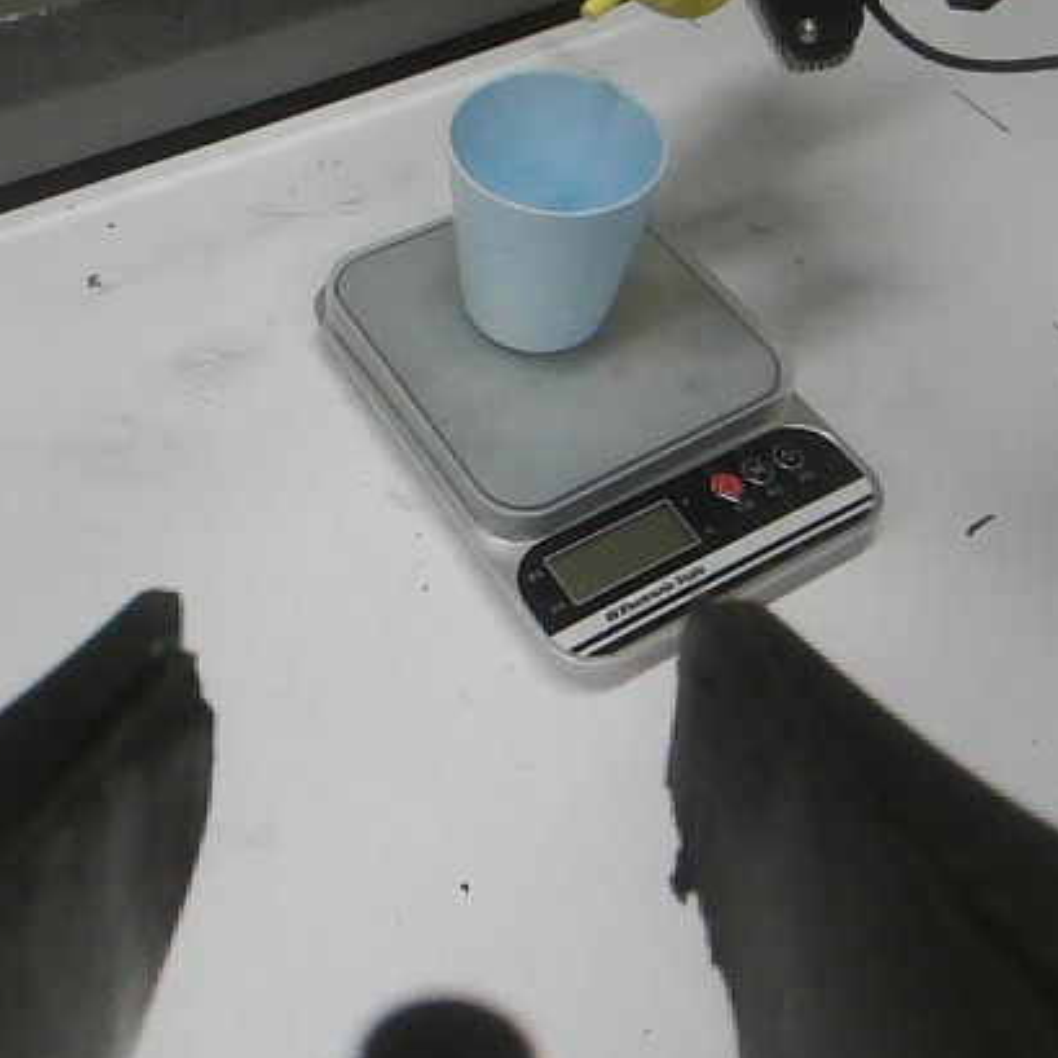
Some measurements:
> Let's figure out how wide the cup near (560, 159) is. Report lengths in cm. Answer in JSON.
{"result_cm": 6.5}
> How long is the cup near (560, 159) physically? Report lengths in cm. Answer in JSON.
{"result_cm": 10.0}
> How far back from the lens is the scale near (640, 474)? Report lengths in cm. Answer in JSON.
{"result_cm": 45.4}
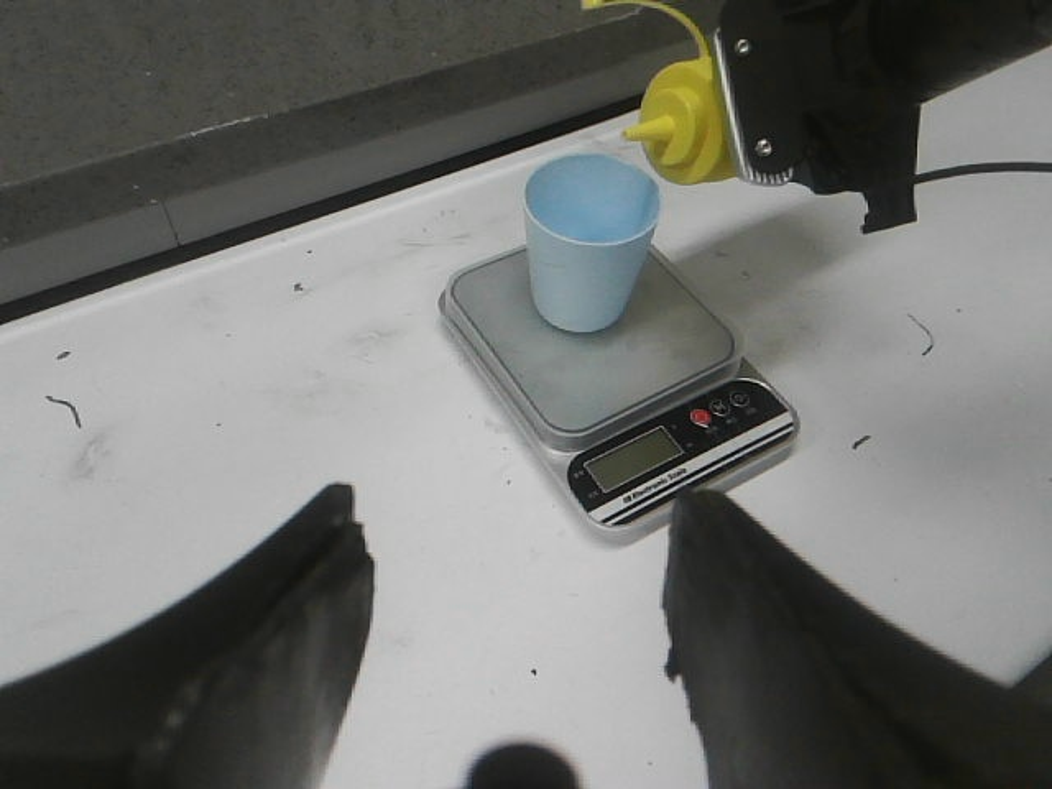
> How far back from the lens is the cup near (589, 201)? Report lengths in cm. Answer in JSON.
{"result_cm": 46.7}
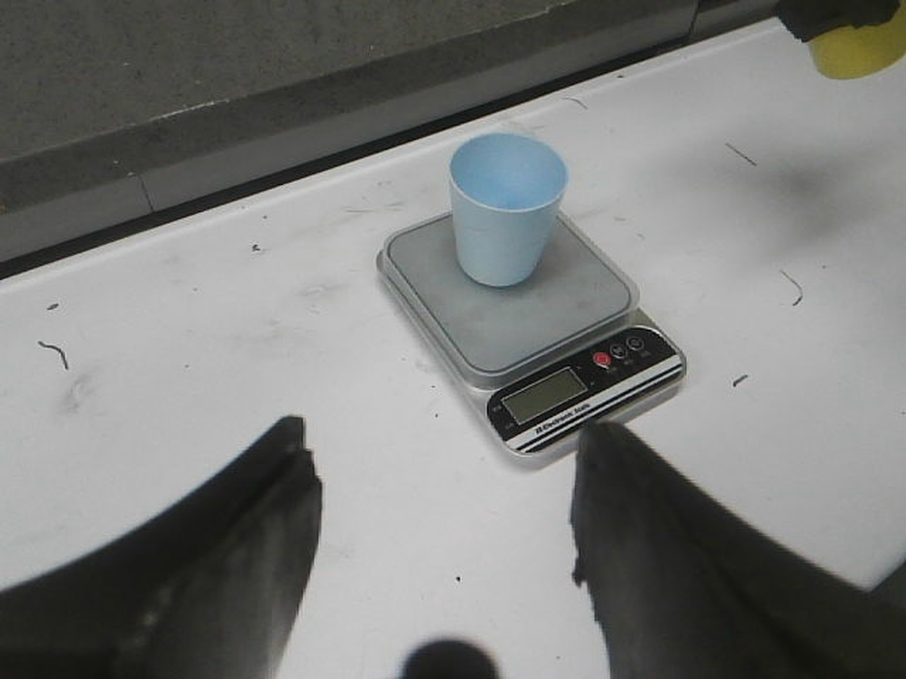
> How far back from the lens is the cup near (507, 177)? Report lengths in cm. Answer in JSON.
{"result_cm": 46.9}
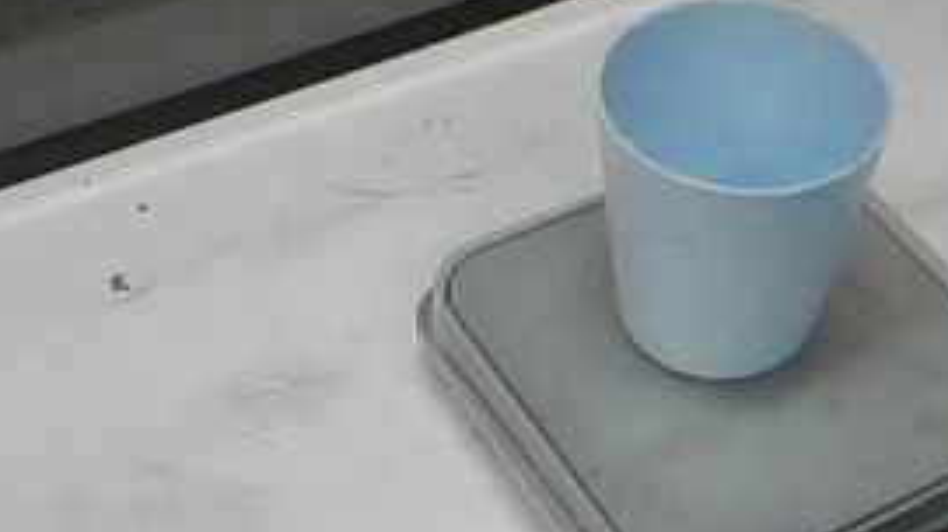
> How far back from the lens is the cup near (739, 110)? Report lengths in cm. Answer in JSON.
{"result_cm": 46.8}
